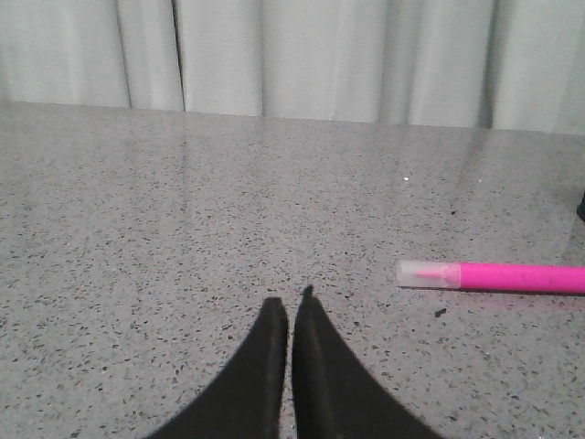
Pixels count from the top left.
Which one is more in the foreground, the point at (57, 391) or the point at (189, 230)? point at (57, 391)
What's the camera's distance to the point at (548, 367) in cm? 21.8
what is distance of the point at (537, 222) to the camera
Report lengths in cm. 36.0
